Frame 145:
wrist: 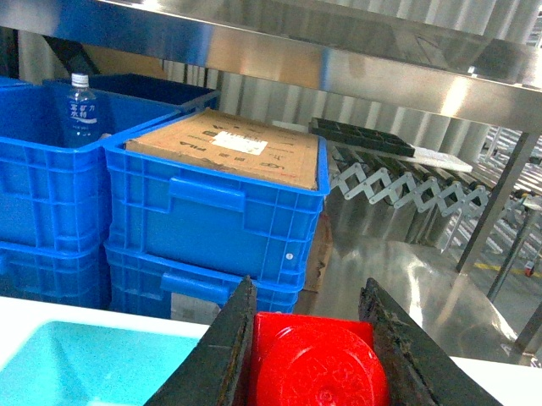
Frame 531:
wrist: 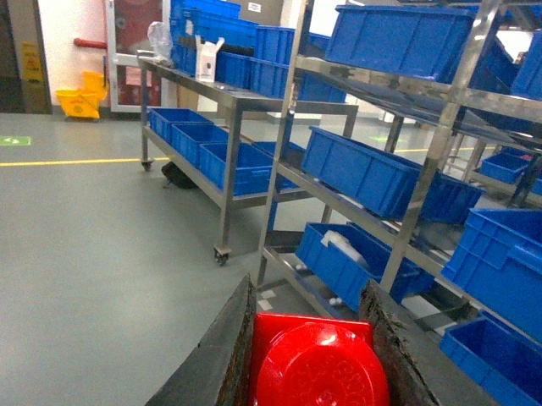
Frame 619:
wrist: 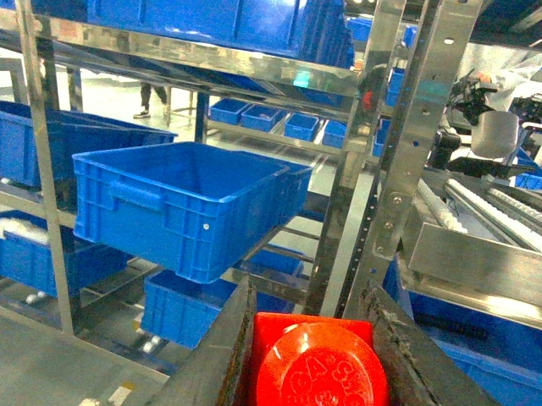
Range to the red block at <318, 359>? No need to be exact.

7 centimetres.

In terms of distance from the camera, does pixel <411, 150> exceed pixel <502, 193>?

Nope.

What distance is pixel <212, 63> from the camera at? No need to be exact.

60 centimetres.

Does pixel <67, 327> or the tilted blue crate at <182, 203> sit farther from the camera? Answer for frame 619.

Pixel <67, 327>.

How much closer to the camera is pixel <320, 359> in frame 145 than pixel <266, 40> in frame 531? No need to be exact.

168 centimetres.

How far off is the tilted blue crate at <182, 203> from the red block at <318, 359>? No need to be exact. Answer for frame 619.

55 centimetres.

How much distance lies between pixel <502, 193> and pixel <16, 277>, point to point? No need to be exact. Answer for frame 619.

175 centimetres.

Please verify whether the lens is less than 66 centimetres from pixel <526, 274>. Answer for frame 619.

Yep.

